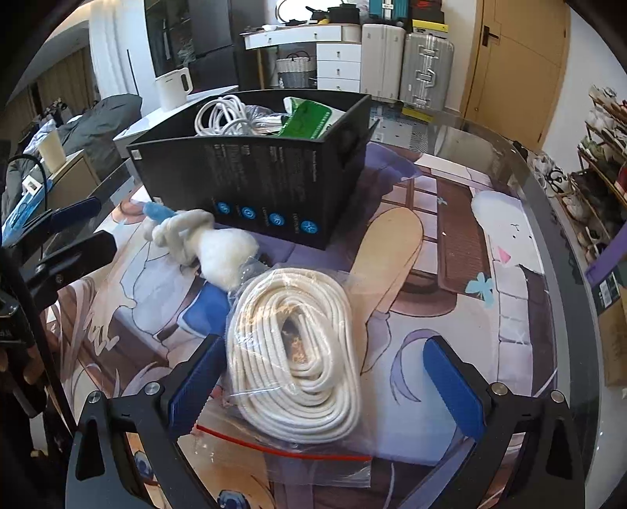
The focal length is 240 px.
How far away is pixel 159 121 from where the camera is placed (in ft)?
2.760

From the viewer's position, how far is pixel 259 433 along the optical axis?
0.087 meters

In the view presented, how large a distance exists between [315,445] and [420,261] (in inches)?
4.94

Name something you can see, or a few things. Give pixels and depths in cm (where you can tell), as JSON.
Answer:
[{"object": "box", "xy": [266, 172], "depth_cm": 12.4}, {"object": "clear bag", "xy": [298, 357]}]

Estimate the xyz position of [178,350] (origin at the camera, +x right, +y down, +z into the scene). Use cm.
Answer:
(-7.8, 5.3, 11.4)

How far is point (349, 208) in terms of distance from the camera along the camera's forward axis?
0.181 metres

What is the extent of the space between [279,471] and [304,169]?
0.477ft

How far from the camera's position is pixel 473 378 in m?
0.064

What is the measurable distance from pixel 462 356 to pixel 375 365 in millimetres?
51

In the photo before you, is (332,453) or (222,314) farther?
(222,314)

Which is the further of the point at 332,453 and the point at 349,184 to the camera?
the point at 349,184

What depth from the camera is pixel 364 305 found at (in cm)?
12.9

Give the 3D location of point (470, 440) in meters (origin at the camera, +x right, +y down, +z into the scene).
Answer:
(0.079, 0.093, 0.074)

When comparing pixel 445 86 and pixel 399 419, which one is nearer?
pixel 399 419

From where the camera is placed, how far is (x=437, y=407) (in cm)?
9.0

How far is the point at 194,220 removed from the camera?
139 mm

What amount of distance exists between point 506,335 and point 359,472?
0.387 ft

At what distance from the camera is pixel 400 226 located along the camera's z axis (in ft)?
0.550
